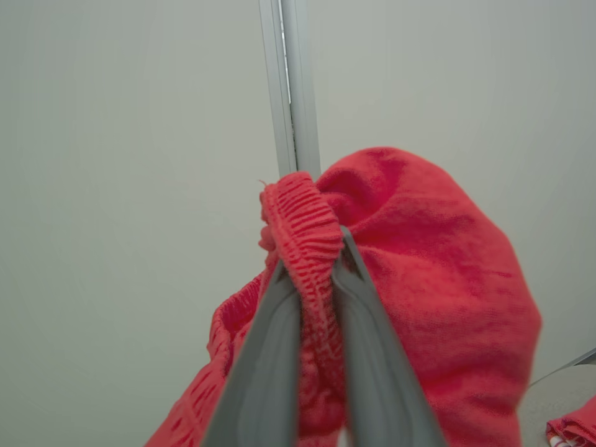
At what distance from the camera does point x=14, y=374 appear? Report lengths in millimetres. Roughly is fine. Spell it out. Four hundred sixteen millimetres
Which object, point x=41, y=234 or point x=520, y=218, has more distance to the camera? Point x=520, y=218
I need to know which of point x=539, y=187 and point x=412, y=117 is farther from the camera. Point x=539, y=187
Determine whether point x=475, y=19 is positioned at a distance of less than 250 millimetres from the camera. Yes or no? No
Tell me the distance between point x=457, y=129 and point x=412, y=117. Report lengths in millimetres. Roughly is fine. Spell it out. One hundred ten millimetres
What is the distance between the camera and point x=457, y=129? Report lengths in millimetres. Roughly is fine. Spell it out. Five hundred eighteen millimetres
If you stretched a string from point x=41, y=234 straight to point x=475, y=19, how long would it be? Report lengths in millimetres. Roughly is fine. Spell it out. Seven hundred thirty-two millimetres
